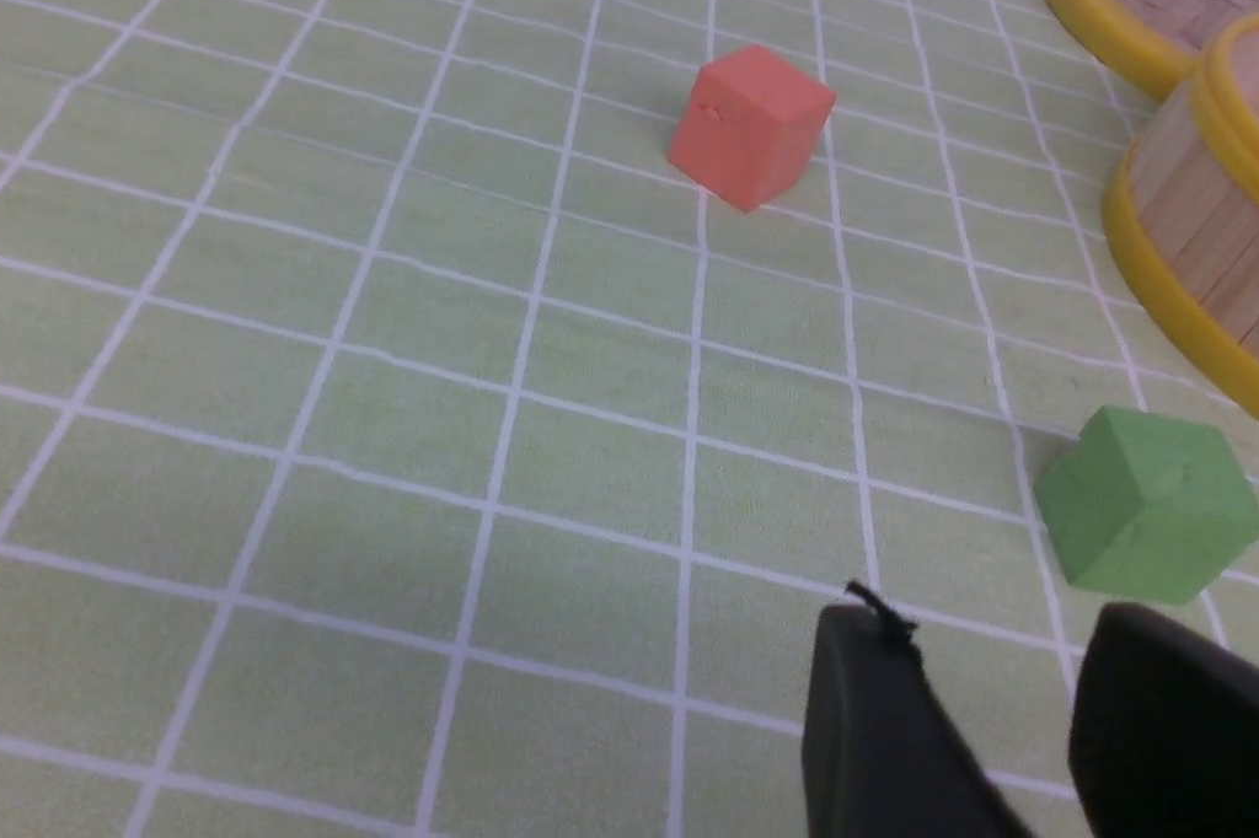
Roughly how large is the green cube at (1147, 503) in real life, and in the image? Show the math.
Real span: about 5.4 cm
Edge pixels: (1066, 580), (1222, 434)
Span in pixels = sqrt((1222 - 1066)^2 + (580 - 434)^2) = 214 px
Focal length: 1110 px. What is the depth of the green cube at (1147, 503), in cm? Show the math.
Depth = focal length * real span / span in pixels = 1110 * 5.4 / 214 = 28.0 cm
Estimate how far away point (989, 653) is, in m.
0.27
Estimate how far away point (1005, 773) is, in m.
0.24
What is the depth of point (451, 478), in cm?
26.2
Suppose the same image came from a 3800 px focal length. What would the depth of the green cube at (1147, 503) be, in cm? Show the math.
Depth = focal length * real span / span in pixels = 3800 * 5.4 / 214 = 95.9 cm
